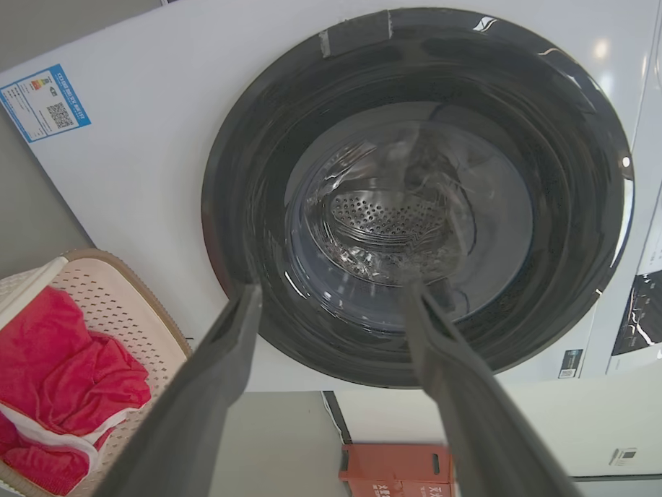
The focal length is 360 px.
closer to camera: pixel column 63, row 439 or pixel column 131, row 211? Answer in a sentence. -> Pixel column 63, row 439 is closest.
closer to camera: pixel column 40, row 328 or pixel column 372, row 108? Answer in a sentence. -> Pixel column 372, row 108 is closest.
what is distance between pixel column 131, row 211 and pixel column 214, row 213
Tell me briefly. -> Estimated: 14.2cm.
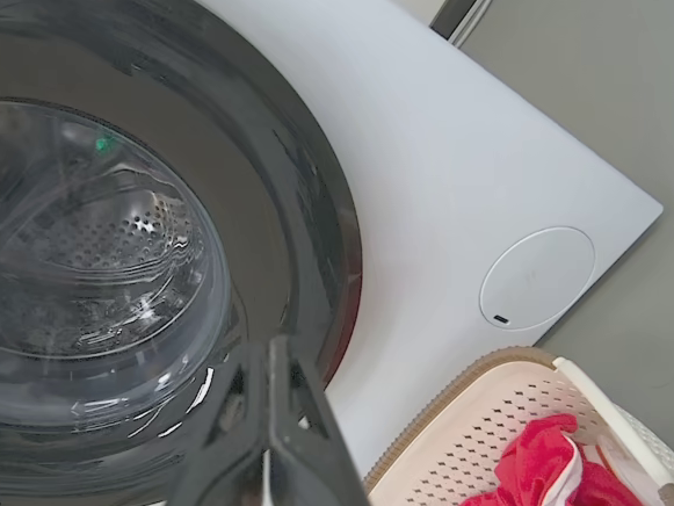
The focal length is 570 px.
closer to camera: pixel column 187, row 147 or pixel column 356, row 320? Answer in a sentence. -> Pixel column 187, row 147 is closest.
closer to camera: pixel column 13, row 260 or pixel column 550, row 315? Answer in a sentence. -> Pixel column 13, row 260 is closest.
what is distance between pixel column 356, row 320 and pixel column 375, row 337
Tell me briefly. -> Estimated: 7.0cm.
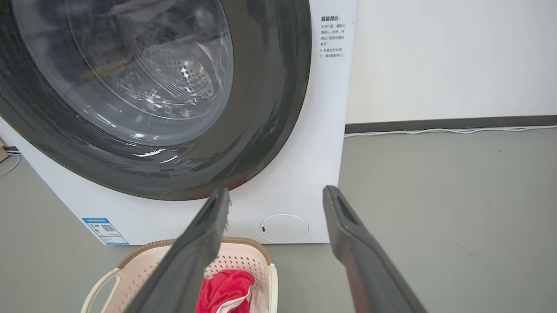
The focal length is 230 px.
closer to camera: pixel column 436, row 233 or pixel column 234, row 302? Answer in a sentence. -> Pixel column 234, row 302 is closest.
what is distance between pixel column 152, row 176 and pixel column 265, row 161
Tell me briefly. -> Estimated: 20.8cm.
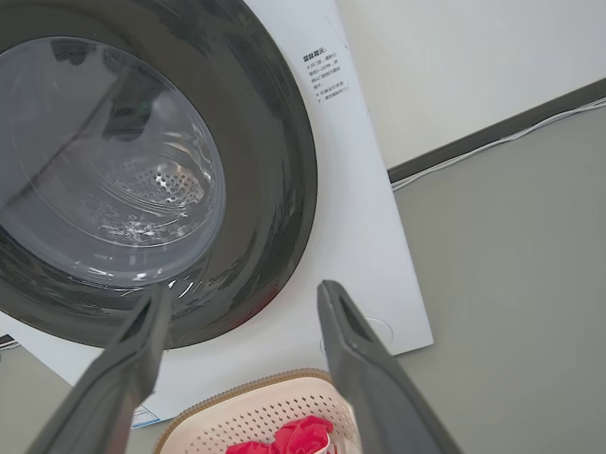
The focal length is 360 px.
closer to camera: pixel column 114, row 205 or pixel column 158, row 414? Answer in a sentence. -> Pixel column 114, row 205 is closest.
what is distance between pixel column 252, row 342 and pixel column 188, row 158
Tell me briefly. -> Estimated: 29.5cm.
